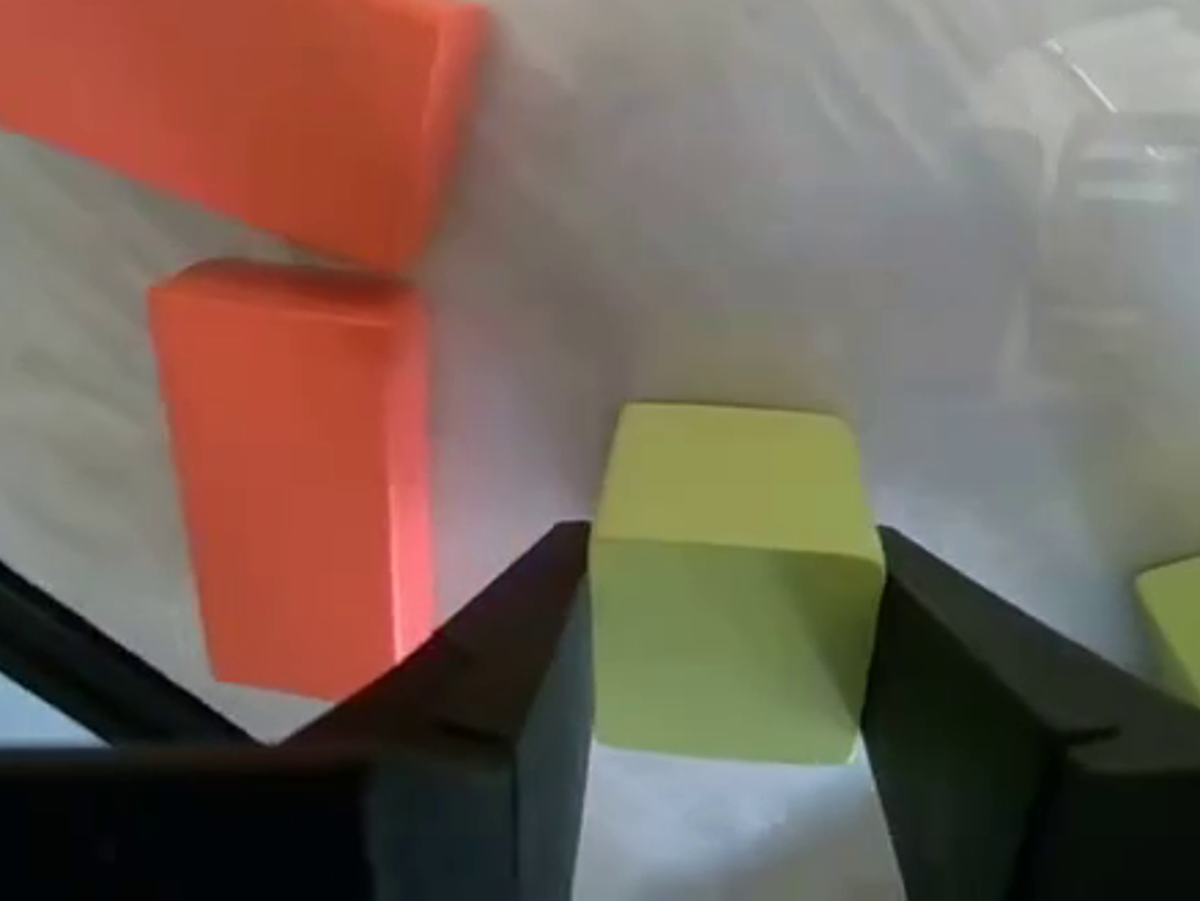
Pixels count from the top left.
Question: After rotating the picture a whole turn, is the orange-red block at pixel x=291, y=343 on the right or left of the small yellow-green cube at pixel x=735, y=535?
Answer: Left.

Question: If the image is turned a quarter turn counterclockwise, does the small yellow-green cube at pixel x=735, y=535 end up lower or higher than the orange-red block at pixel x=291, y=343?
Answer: Higher.

